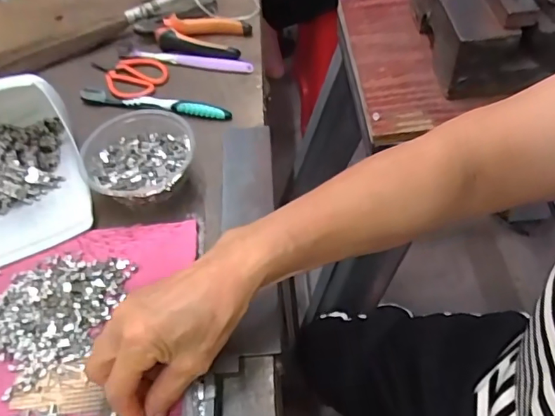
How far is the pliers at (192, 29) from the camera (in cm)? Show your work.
Opposite edges: (156, 28), (250, 35)
True size across the view: about 12.4 cm
Apparent size = sqrt((250 - 156)^2 + (35 - 28)^2) = 94 px
Focal length: about 490 px
Distance = focal length * true size / apparent size = 490 * 12.4 / 94 = 64.6 cm
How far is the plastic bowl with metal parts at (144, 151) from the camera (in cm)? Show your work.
Opposite edges: (79, 153), (194, 153)
True size across the view: about 11.1 cm
Apparent size = 194 - 79 = 115 px
Distance = focal length * true size / apparent size = 490 * 11.1 / 115 = 47.3 cm
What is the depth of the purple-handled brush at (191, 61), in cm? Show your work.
Opposite edges: (128, 55), (254, 68)
True size across the view: about 15.9 cm
Apparent size = sqrt((254 - 128)^2 + (68 - 55)^2) = 127 px
Distance = focal length * true size / apparent size = 490 * 15.9 / 127 = 61.3 cm
